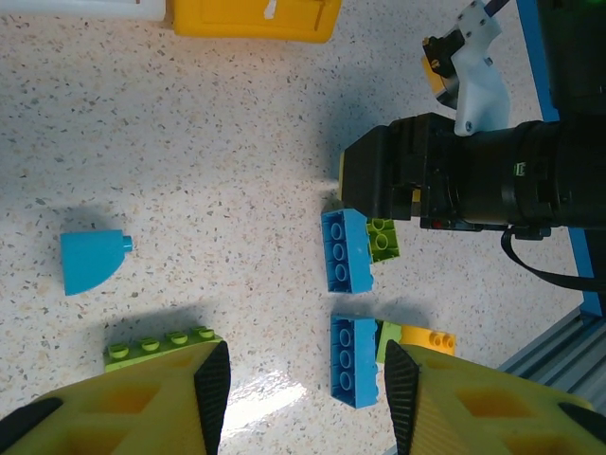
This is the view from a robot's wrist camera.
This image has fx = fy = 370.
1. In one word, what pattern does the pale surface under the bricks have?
Speckled
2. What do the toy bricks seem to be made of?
They seem to be made of plastic.
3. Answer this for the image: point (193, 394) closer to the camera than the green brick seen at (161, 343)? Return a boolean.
true
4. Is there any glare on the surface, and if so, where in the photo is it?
Yes, there is a bright glare near the bottom of the photo, between the two gripper fingers.
